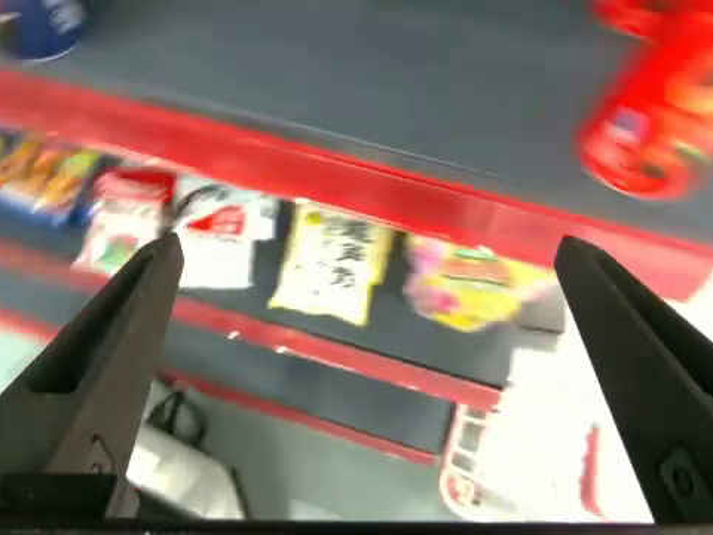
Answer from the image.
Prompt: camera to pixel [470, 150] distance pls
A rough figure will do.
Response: 30 centimetres

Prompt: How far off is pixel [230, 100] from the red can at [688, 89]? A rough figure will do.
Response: 25 centimetres

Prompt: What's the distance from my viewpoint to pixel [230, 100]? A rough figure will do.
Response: 30 centimetres

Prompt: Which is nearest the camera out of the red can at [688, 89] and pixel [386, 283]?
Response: The red can at [688, 89]

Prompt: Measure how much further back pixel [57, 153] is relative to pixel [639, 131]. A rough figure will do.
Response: 49 centimetres

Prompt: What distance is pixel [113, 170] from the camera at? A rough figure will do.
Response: 74 centimetres

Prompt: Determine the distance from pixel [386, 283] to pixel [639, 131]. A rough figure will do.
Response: 51 centimetres

